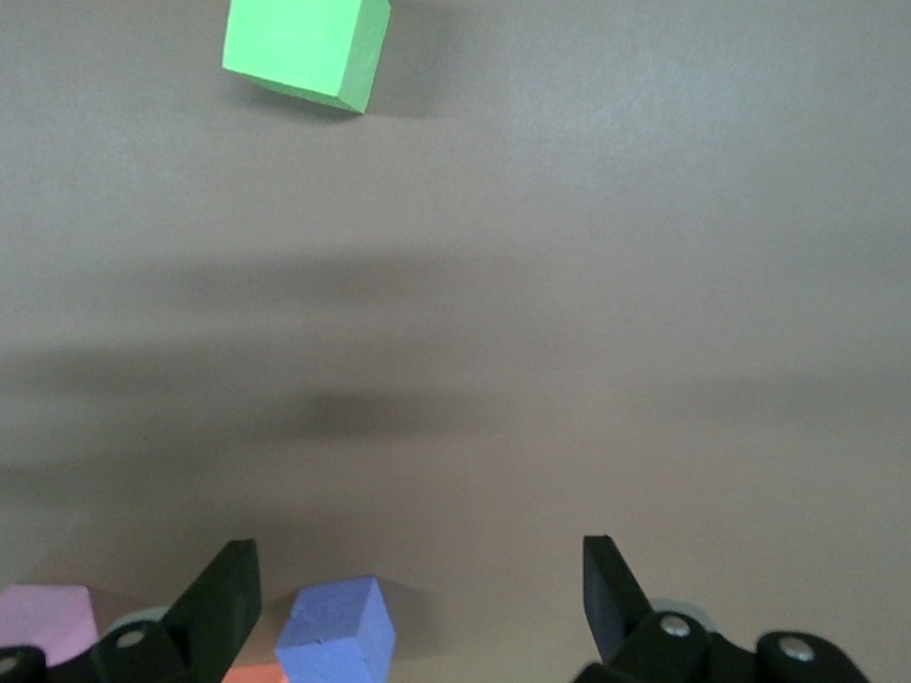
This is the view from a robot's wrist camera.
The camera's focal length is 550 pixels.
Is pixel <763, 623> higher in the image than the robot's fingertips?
no
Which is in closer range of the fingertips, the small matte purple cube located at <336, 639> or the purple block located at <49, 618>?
small matte purple cube
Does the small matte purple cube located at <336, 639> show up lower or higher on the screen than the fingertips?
lower
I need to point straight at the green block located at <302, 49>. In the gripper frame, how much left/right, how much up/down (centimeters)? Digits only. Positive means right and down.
-6, -18
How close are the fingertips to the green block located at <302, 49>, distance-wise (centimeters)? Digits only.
22
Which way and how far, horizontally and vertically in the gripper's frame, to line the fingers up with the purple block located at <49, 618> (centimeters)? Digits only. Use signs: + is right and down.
-29, 17
